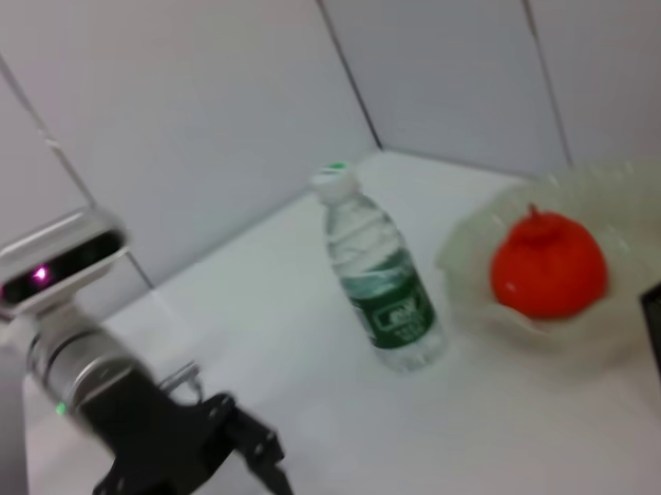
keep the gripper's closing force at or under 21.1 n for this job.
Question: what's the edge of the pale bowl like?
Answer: wavy, scalloped

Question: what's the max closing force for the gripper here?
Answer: the closing force is capped at 21.1 n.

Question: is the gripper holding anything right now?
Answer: no, it doesn't look like the gripper is holding anything.

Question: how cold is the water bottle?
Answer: can't tell how cold the bottle is just from a photo.

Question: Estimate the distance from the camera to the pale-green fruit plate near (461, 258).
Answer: About 21.6 inches from the camera.

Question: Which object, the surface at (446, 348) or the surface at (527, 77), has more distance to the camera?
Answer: The surface at (527, 77), I'd say.

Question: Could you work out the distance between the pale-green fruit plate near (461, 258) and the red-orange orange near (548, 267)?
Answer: Roughly 3.3 inches in a straight line.

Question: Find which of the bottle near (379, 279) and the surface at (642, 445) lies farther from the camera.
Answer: The bottle near (379, 279) is more distant.

